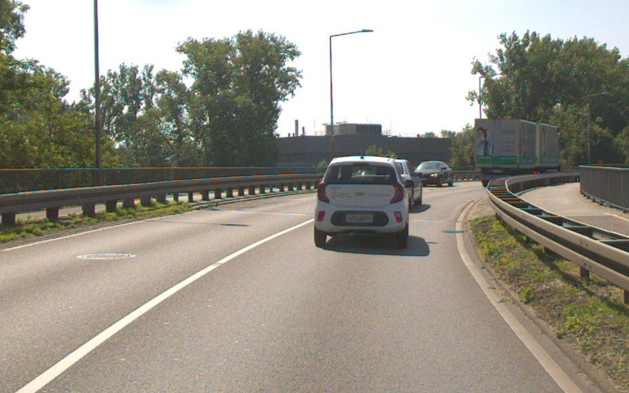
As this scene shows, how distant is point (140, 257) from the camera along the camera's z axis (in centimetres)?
1388

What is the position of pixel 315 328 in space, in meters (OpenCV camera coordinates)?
(0.01, 1.07, 8.35)

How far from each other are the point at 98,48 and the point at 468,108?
28.3 meters

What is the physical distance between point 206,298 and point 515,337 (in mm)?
3381

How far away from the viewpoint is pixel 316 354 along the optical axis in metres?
7.37

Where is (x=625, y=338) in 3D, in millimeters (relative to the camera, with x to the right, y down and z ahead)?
(2308, 1003, 7234)

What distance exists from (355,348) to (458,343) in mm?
909

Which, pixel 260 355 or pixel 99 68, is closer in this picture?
pixel 260 355

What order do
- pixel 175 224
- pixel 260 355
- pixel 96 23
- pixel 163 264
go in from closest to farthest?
pixel 260 355 < pixel 163 264 < pixel 175 224 < pixel 96 23

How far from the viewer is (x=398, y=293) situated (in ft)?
35.0

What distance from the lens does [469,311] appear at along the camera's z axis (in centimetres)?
940

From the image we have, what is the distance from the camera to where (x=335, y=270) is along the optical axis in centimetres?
1274

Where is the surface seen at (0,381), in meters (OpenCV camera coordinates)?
(-2.06, 1.16, 6.50)

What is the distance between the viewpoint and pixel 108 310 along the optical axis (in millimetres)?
9253

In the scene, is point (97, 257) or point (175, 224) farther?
point (175, 224)

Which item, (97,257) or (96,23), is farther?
(96,23)

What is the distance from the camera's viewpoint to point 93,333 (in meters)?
8.12

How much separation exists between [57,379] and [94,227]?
42.6ft

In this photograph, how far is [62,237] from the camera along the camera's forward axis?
56.0 ft

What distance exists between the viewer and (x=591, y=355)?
23.3 ft

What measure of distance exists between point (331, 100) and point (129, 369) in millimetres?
51223

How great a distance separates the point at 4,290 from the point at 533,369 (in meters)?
6.11

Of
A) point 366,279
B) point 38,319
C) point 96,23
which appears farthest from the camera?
point 96,23
